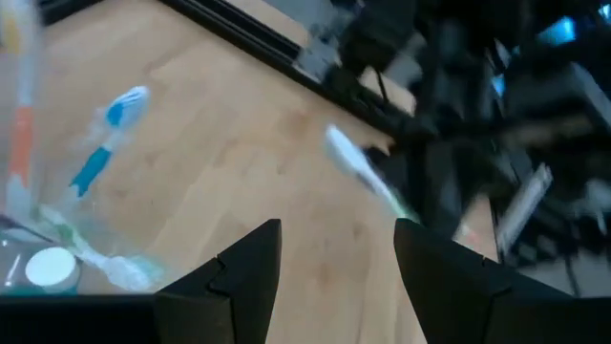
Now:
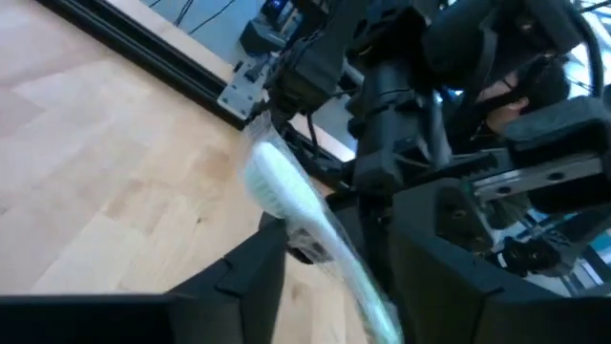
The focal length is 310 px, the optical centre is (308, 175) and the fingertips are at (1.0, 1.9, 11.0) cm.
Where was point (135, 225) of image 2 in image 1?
[233, 173]
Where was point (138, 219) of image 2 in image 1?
[235, 169]
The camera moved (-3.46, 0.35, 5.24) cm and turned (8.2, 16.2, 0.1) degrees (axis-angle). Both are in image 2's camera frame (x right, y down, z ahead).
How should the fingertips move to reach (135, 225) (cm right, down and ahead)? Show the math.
Same point in image 1: (233, 173)
Lens distortion: small
With the camera's turn undone = (233, 173) rotated by (-8.2, -16.2, -0.1) degrees = (129, 221)
Shift in x = 129 - 135 = -6 px, too small to triangulate
Depth ≈ 27.7 cm
Right of the camera = (x - centre x) · depth / focal length = (135 - 308) · 27.7 / 310 = -15.5 cm
Down from the camera = (y - centre y) · depth / focal length = (225 - 175) · 27.7 / 310 = 4.5 cm
Offset = (right, down, depth) - fingertips = (-15.5, 4.5, 27.7) - (1.0, 1.9, 11.0) = (-16.5, 2.6, 16.7) cm
Would the fingertips close on that exact spot? no
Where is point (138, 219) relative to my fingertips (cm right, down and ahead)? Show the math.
Same point in image 1: (235, 169)
Lens distortion: small
With the camera's turn undone = (235, 169) rotated by (-8.2, -16.2, -0.1) degrees = (132, 216)
Shift in x = 132 - 138 = -6 px, too small to triangulate
Depth ≈ 28.2 cm
Right of the camera = (x - centre x) · depth / focal length = (138 - 308) · 28.2 / 310 = -15.5 cm
Down from the camera = (y - centre y) · depth / focal length = (219 - 175) · 28.2 / 310 = 4.0 cm
Offset = (right, down, depth) - fingertips = (-15.5, 4.0, 28.2) - (1.0, 1.9, 11.0) = (-16.5, 2.1, 17.2) cm
Would the fingertips close on that exact spot? no
